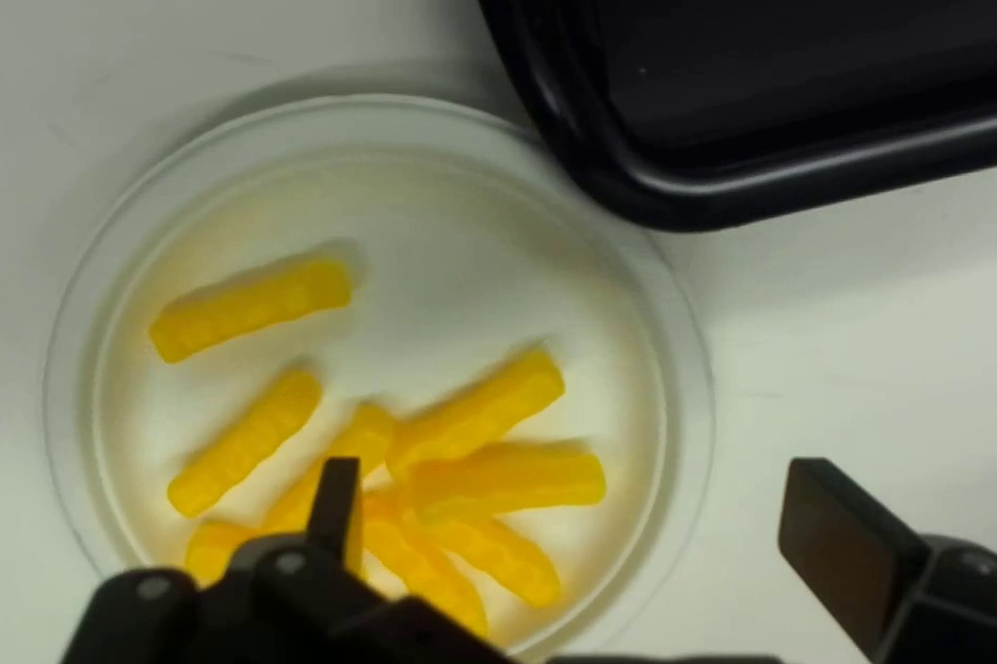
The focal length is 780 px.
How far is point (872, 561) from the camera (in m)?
0.13
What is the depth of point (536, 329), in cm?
20.9
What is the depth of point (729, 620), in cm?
24.3
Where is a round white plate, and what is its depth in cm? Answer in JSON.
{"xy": [501, 268], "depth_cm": 20.3}
